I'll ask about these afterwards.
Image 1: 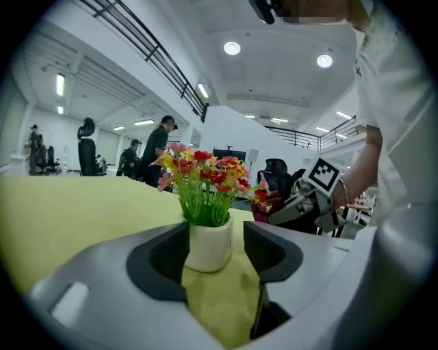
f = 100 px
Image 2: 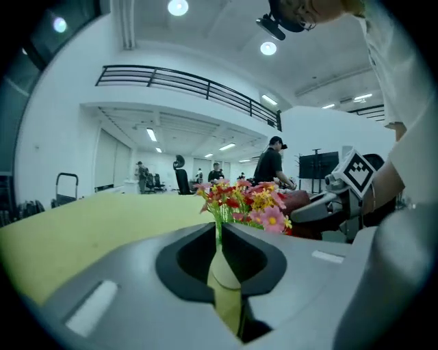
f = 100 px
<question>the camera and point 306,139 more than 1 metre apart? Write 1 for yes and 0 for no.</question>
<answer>1</answer>
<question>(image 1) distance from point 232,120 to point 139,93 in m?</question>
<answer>I get 3.32 metres.</answer>
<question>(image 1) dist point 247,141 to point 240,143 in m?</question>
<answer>Best guess: 0.25 metres.</answer>
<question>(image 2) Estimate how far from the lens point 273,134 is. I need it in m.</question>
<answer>Maybe 3.39 metres.</answer>
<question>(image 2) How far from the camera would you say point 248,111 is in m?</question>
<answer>The camera is 3.12 metres from point 248,111.</answer>
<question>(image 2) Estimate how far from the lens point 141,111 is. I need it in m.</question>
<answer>Around 2.25 metres.</answer>
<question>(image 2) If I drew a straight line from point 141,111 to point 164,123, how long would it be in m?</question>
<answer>0.89 metres or so.</answer>
